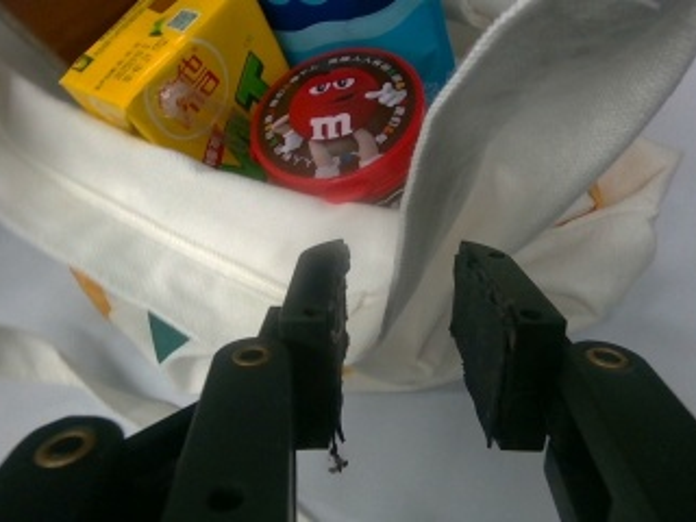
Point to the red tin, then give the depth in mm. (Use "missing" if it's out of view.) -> (338, 122), 164 mm
